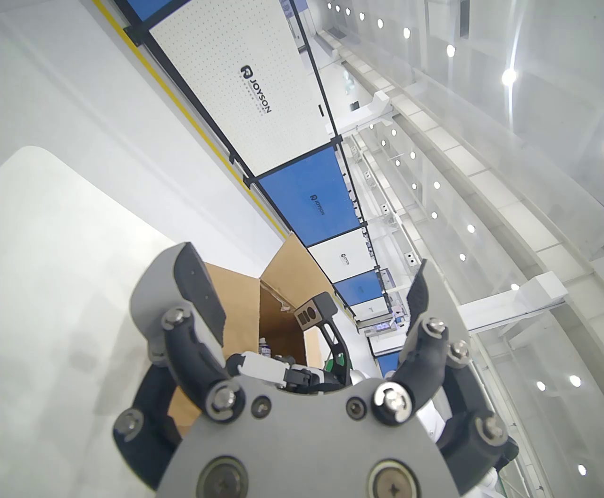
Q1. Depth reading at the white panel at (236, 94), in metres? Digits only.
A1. 1.96

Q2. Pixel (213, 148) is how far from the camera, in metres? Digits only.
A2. 2.18

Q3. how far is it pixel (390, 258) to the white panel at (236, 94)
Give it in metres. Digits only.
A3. 5.45

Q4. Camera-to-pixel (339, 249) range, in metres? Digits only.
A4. 3.72

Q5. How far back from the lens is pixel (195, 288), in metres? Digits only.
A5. 0.09

